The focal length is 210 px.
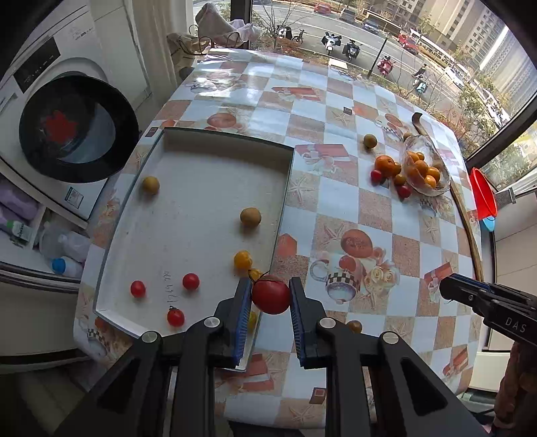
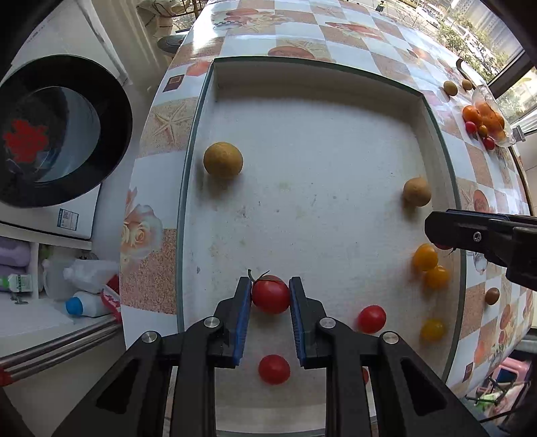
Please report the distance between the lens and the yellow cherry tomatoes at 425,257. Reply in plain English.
The distance between the lens and the yellow cherry tomatoes at 425,257 is 12.5 cm.
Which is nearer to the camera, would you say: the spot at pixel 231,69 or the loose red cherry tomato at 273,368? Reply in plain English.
The nearer to the camera, of the spot at pixel 231,69 and the loose red cherry tomato at 273,368, is the loose red cherry tomato at 273,368.
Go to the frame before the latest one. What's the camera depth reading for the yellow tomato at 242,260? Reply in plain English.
Seen from the camera, the yellow tomato at 242,260 lies at a depth of 23.3 cm.
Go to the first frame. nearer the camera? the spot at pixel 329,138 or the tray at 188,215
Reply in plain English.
Of the spot at pixel 329,138 and the tray at 188,215, the shallower in depth is the tray at 188,215.
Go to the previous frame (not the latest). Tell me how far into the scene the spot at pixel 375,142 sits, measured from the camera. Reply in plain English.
The spot at pixel 375,142 appears at a camera distance of 32.1 cm.
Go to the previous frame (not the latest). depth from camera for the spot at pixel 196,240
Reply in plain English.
The camera sees the spot at pixel 196,240 at a depth of 25.2 cm.
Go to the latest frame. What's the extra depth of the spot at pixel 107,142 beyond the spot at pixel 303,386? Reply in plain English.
The distance from the camera to the spot at pixel 107,142 exceeds that to the spot at pixel 303,386 by 24.2 cm.
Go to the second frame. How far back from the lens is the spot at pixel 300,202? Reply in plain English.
The distance between the lens and the spot at pixel 300,202 is 14.3 cm.
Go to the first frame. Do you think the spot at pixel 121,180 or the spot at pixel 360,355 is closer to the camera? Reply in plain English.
Between the spot at pixel 121,180 and the spot at pixel 360,355, the one that comes first in depth is the spot at pixel 360,355.
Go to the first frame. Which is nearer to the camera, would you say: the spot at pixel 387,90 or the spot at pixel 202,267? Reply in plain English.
Of the spot at pixel 387,90 and the spot at pixel 202,267, the shallower in depth is the spot at pixel 202,267.
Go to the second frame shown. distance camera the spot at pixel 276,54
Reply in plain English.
The distance from the camera to the spot at pixel 276,54 is 17.2 cm.
